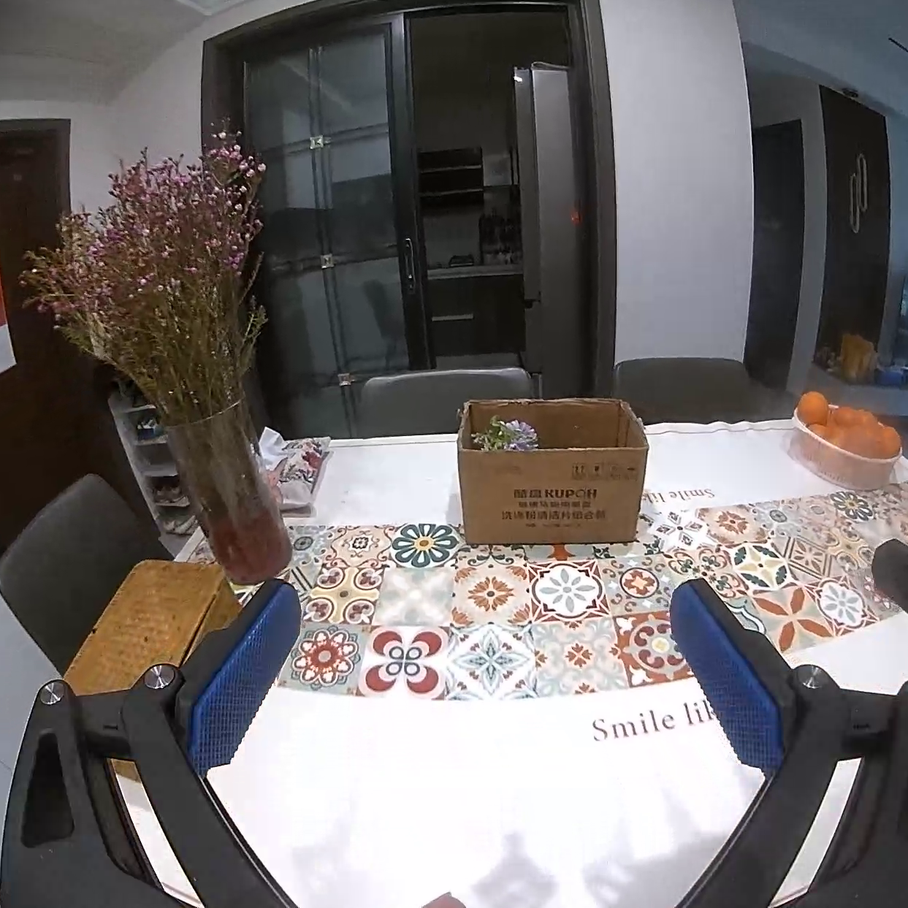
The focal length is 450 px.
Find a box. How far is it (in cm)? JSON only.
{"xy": [569, 490], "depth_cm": 54.7}
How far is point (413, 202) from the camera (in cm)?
146.0
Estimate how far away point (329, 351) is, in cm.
177.8
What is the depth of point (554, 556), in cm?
58.0
